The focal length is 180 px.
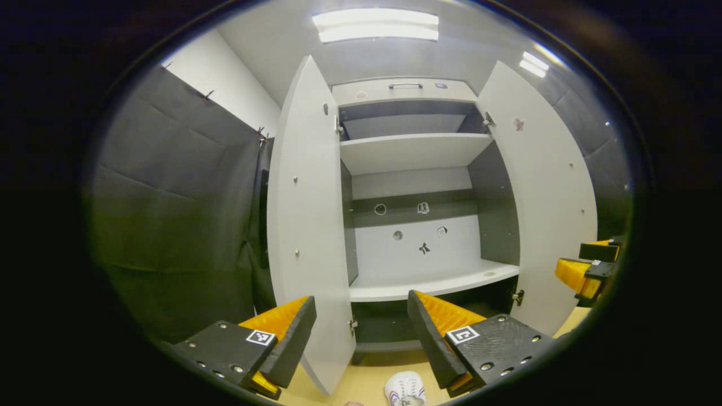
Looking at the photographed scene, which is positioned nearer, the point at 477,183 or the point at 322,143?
the point at 322,143

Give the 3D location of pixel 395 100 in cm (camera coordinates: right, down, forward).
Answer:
(11.5, -39.7, 49.1)

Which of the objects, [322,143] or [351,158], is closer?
[322,143]

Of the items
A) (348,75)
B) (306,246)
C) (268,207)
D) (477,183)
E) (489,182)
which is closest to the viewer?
(268,207)

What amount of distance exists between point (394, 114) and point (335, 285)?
2.078 ft

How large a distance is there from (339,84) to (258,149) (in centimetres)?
98.5

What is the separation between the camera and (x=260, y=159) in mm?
1170

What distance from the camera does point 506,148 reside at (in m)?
0.37

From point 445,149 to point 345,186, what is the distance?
0.39 metres

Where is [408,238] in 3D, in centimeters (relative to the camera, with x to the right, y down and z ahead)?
(19.1, 14.5, 69.1)

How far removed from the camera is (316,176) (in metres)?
0.30

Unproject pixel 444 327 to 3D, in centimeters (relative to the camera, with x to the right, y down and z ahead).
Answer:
(5.0, 8.2, 7.5)

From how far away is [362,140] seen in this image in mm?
520

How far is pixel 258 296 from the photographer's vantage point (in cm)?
86.2

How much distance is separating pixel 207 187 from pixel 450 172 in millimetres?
1227

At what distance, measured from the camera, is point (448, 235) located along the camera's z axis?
0.67 meters

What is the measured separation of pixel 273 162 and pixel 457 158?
0.67m

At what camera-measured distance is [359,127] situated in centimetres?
65.9

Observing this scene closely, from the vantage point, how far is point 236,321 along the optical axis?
0.63m

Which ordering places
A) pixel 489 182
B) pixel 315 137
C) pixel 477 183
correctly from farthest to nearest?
pixel 477 183
pixel 489 182
pixel 315 137

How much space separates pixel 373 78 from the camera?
0.52 metres

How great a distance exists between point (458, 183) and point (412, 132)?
0.32 meters
